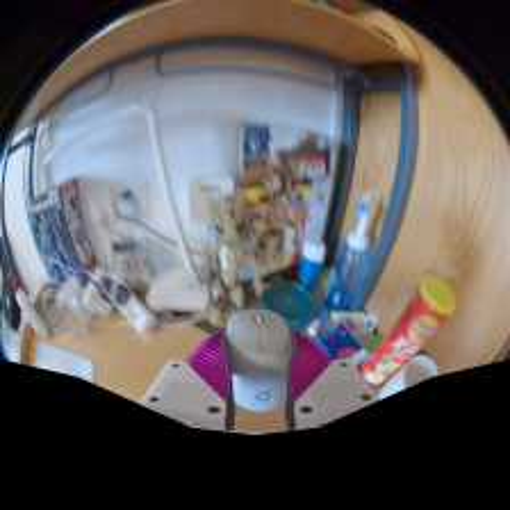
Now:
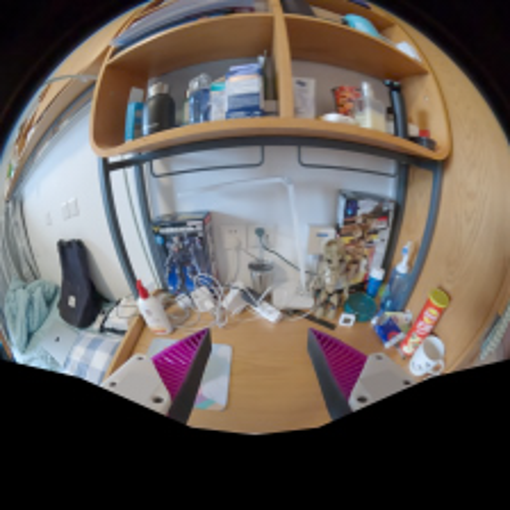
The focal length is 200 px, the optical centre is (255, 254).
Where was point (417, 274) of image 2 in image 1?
[386, 250]
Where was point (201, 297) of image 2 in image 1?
[68, 292]
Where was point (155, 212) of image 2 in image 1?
[39, 187]
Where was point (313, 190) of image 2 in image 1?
[199, 124]
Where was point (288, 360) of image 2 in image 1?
hidden
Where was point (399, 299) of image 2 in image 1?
[355, 291]
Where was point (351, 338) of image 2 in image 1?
hidden
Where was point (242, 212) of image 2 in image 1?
[106, 171]
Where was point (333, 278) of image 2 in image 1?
[232, 260]
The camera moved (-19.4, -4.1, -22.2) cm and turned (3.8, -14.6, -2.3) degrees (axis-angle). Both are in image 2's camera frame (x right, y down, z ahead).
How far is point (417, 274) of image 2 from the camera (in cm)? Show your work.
Match in image 1: (386, 250)
Lens distortion: too large to triangulate
Depth by eye ≈ 45.8 cm
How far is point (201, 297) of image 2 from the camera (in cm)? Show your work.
Match in image 1: (68, 292)
Lens distortion: too large to triangulate
Depth by eye ≈ 62.9 cm
